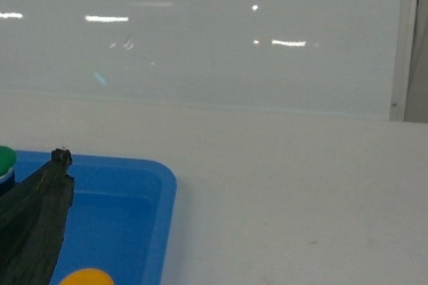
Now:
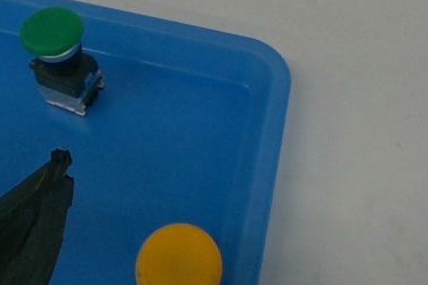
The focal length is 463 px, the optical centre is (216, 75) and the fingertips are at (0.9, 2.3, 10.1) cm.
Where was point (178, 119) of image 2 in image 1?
[91, 227]
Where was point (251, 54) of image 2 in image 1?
[146, 171]
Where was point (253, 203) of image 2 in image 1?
[148, 271]
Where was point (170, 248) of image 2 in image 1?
[78, 282]
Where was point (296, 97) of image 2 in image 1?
[184, 200]
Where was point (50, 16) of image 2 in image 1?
out of view
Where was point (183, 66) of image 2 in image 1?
[95, 189]
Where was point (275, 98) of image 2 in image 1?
[164, 196]
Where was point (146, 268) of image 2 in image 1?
out of view
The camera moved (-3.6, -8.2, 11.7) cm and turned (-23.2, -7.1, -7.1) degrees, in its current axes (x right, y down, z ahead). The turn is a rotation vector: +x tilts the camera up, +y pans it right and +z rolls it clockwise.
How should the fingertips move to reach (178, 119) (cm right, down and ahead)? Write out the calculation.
In image 1: (91, 227)
Lens distortion: small
Without the rotation = (91, 227) rotated by (23.2, 7.1, 7.1) degrees = (150, 21)
Disparity in y = 21 − 119 = -98 px
Pixels from centre = 21 − 75 = -54 px
Depth = (focal length × move down − pixels from centre × move ahead) ÷ disparity = (463 × (-8.2) − (-54) × 11.7) ÷ (-98) = (-3796.6 − (-631.8)) ÷ (-98) = -3164.8 ÷ (-98) = 32.3 cm
Right of the camera = (x − centre x) × depth ÷ focal length = (178 − 216) × 32.3 ÷ 463 = -2.7 cm
Down from the camera = (y − centre y) × depth ÷ focal length = (119 − 75) × 32.3 ÷ 463 = 3.1 cm
Offset = (right, down, depth) − fingertips = (-2.7, 3.1, 32.3) − (0.9, 2.3, 10.1) = (-3.6, 0.8, 22.2) cm
Would the fingertips close on that exact spot? no
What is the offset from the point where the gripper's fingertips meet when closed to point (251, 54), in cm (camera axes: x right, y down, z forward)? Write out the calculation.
In image 1: (146, 171)
Lens distortion: small
Without the rotation = (146, 171) rotated by (23.2, 7.1, 7.1) degrees = (205, -25)
Disparity in y = -25 − 54 = -79 px
Pixels from centre = -25 − 75 = -100 px
Depth = (focal length × move down − pixels from centre × move ahead) ÷ disparity = (463 × (-8.2) − (-100) × 11.7) ÷ (-79) = (-3796.6 − (-1170)) ÷ (-79) = -2626.6 ÷ (-79) = 33.2 cm
Right of the camera = (x − centre x) × depth ÷ focal length = (251 − 216) × 33.2 ÷ 463 = 2.5 cm
Down from the camera = (y − centre y) × depth ÷ focal length = (54 − 75) × 33.2 ÷ 463 = -1.5 cm
Offset = (right, down, depth) − fingertips = (2.5, -1.5, 33.2) − (0.9, 2.3, 10.1) = (1.6, -3.8, 23.1) cm
Would the fingertips close on that exact spot? no
